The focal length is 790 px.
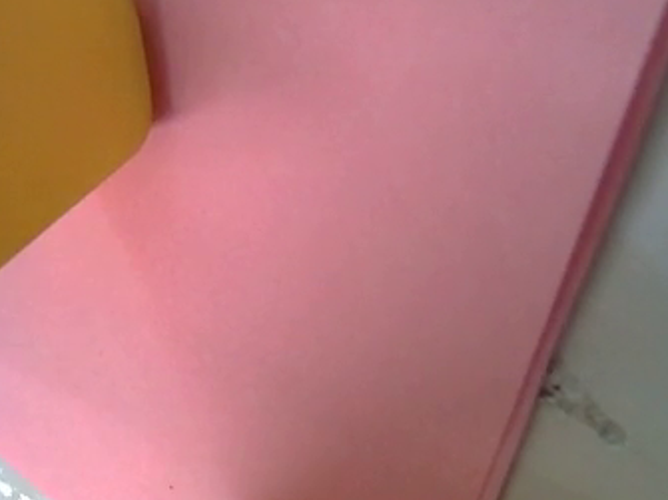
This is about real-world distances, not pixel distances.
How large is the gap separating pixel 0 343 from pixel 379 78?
2.91 inches

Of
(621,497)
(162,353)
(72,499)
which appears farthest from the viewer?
(72,499)

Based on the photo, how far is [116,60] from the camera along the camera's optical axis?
0.070 meters

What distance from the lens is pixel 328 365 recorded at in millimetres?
73

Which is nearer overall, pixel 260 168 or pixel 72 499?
pixel 260 168

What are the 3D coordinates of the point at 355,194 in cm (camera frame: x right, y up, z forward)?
(0.2, 0.5, 6.6)

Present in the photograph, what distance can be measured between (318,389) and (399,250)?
0.017 meters

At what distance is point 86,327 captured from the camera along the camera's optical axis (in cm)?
9.5

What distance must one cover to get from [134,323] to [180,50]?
32 millimetres

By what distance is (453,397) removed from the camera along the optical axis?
6.6 cm

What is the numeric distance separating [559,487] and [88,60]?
5.2 centimetres

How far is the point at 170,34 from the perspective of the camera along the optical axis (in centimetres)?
7.4

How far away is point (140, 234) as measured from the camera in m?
0.084

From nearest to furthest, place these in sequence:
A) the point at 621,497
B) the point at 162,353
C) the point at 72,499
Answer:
1. the point at 621,497
2. the point at 162,353
3. the point at 72,499

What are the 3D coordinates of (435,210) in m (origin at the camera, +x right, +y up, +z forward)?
(0.008, 0.003, 0.063)

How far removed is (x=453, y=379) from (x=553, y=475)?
0.035ft

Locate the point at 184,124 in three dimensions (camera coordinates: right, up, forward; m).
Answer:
(-0.014, 0.012, 0.076)

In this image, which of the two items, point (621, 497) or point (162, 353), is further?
point (162, 353)

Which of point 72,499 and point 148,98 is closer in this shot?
point 148,98

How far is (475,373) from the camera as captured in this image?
2.53 inches

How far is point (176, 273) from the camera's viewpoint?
0.082 meters

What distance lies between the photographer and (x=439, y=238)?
0.063m

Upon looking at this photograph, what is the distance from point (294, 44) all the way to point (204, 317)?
3.0 cm
